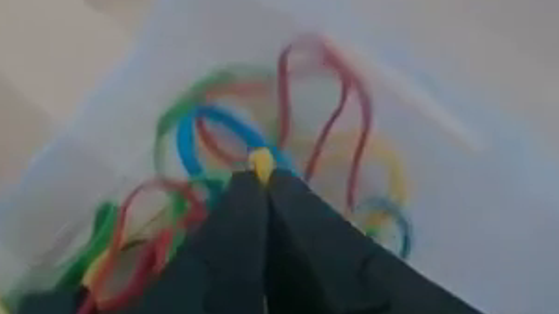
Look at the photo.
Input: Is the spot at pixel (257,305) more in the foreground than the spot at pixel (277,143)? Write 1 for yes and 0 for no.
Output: 1
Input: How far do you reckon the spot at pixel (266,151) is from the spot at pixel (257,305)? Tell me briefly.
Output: roughly 17.0 cm
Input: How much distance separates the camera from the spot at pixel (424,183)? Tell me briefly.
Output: Estimated at 23.6 cm.
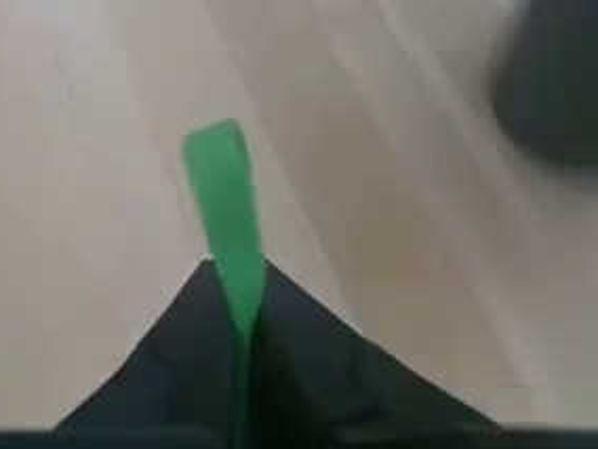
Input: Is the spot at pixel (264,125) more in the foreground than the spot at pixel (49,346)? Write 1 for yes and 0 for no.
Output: 0
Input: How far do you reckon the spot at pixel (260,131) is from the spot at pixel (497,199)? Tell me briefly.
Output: roughly 10.4 cm
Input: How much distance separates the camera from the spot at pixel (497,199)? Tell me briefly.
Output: Estimated at 31.0 cm.
